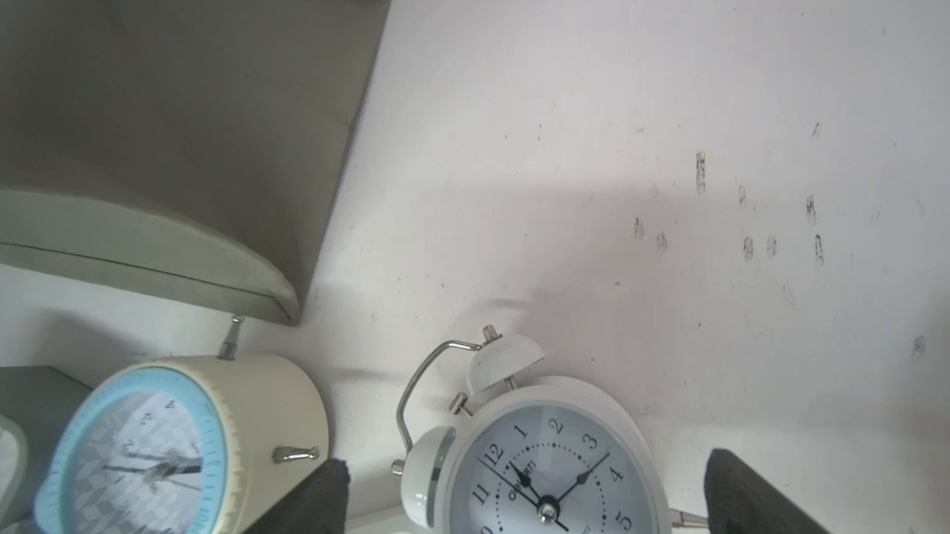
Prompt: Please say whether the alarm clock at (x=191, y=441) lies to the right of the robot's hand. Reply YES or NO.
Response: NO

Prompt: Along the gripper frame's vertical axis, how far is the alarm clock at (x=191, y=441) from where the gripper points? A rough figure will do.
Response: down 0.03 metres

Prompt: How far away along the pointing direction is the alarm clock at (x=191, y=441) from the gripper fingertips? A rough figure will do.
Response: 0.03 metres

